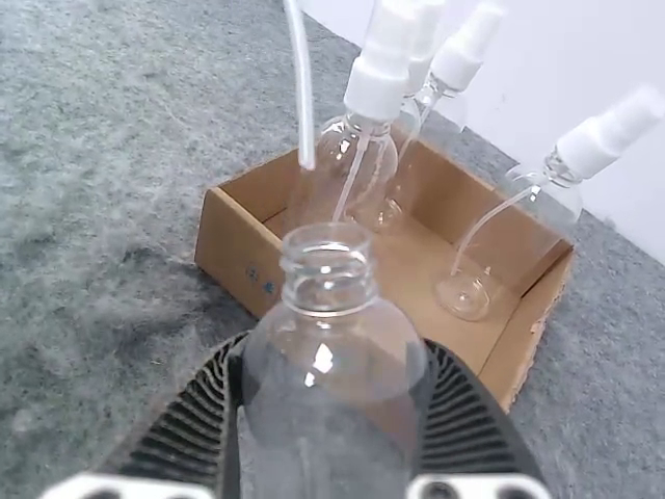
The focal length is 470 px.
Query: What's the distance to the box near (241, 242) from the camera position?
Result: 8.3 inches.
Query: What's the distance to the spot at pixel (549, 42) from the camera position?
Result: 16.1 inches.
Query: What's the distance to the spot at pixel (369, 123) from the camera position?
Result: 7.0 inches.
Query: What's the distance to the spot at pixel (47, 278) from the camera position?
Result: 8.5 inches.
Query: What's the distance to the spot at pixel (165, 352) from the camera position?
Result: 8.3 inches.
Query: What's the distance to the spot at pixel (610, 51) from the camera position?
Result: 15.2 inches.
